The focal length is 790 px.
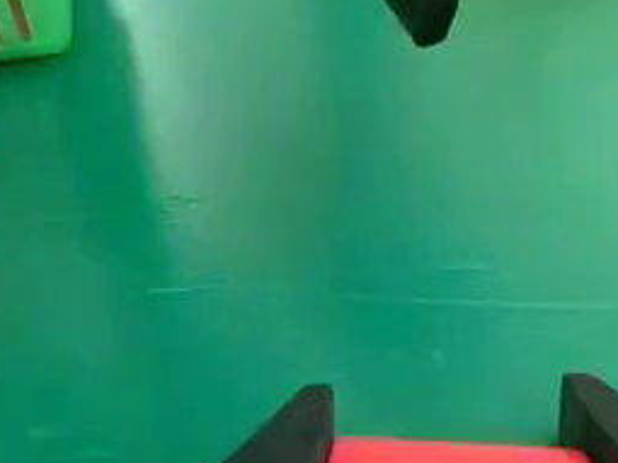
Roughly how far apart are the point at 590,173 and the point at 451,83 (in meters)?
0.046

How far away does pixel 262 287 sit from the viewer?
14.1cm

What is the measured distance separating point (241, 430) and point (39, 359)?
39 mm

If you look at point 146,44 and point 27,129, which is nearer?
point 27,129

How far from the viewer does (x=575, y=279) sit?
0.134m

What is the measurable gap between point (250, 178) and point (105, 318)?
46 millimetres

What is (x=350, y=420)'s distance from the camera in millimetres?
117

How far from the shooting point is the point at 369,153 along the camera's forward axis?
16.9 cm

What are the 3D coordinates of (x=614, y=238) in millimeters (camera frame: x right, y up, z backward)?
(56, -1, -141)

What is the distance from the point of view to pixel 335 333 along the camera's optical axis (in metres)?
0.130

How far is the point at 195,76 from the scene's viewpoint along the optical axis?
0.673ft

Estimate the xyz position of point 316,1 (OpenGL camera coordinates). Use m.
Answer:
(0.003, 0.067, -0.233)

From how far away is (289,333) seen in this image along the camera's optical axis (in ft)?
0.432

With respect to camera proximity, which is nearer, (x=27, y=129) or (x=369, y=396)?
(x=369, y=396)

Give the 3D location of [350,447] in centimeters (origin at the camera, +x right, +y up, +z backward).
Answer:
(0.5, -2.7, -9.5)

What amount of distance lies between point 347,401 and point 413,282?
2.8cm

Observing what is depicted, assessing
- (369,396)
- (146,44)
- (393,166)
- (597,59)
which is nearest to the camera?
(369,396)

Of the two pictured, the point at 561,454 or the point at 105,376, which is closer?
the point at 561,454

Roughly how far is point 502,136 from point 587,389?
83mm

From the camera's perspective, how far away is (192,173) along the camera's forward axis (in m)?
0.171

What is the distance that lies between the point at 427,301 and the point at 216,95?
0.088 meters

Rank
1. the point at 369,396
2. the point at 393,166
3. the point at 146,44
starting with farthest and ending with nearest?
the point at 146,44, the point at 393,166, the point at 369,396

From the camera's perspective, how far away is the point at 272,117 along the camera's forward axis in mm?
185
